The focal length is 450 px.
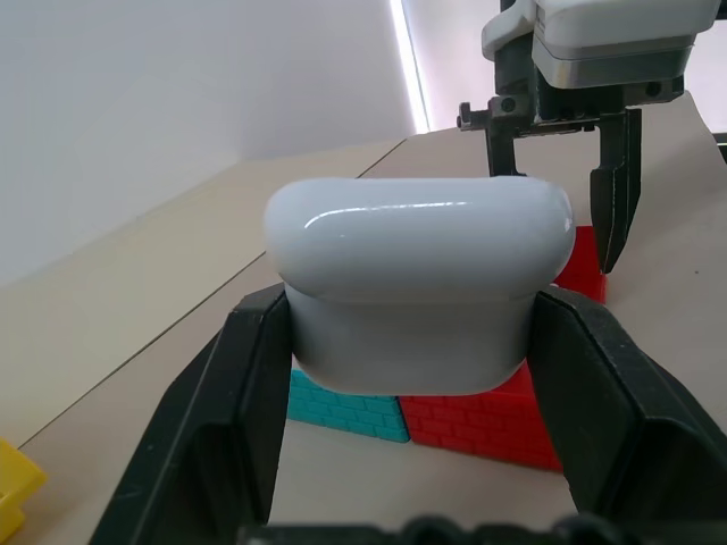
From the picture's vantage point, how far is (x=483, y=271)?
73mm

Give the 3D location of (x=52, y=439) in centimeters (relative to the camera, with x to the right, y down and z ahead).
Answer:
(-18.3, 9.8, 26.0)

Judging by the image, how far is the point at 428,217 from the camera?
0.073 m

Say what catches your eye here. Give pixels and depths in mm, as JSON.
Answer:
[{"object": "case", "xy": [415, 285], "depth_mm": 75}]

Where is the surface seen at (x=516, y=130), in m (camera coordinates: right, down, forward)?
(0.069, -0.066, 0.202)

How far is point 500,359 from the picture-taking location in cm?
8.8

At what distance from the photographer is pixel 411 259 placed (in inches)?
2.88

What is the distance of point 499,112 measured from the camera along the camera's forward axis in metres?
0.196

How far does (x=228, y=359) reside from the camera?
69 mm

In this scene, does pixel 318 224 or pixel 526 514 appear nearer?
pixel 318 224

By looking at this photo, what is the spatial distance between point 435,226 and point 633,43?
0.320 feet

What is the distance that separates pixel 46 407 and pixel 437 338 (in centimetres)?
31.6

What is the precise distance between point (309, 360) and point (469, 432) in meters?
0.104

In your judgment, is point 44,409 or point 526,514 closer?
point 526,514

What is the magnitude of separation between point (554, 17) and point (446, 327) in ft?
0.316

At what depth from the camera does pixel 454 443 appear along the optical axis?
0.177 metres

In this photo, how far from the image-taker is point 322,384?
94 millimetres
